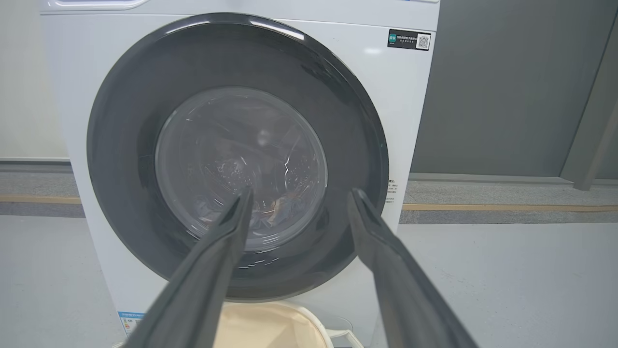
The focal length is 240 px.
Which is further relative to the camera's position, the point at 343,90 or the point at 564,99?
the point at 564,99

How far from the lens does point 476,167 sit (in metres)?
1.501

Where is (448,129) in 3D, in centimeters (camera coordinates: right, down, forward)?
(83.6, -24.0, 139.2)

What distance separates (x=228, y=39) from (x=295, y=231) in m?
0.352

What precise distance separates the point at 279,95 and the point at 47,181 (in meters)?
1.447

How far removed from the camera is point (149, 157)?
400 mm

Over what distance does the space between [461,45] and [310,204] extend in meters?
1.343

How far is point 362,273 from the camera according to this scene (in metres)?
0.504

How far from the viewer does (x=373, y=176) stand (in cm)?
39.2

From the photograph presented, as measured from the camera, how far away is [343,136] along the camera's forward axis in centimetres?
37.7

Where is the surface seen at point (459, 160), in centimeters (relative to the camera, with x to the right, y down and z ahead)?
(95.6, -5.5, 147.3)

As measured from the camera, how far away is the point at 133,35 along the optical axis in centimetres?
32.9

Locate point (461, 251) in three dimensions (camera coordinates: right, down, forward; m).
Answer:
(0.686, 0.367, 1.039)

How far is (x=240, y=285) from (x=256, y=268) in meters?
0.044

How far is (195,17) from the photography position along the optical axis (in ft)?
1.051

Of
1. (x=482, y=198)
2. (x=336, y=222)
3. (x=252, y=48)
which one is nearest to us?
(x=252, y=48)

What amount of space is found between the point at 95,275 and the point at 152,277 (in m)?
0.531

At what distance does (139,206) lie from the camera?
1.326 ft

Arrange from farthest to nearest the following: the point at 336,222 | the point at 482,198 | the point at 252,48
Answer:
the point at 482,198
the point at 336,222
the point at 252,48

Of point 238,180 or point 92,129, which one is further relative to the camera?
point 238,180

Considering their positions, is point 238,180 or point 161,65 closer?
point 161,65

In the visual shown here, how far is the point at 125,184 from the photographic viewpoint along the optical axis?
38.6cm

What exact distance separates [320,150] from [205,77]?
0.706 feet
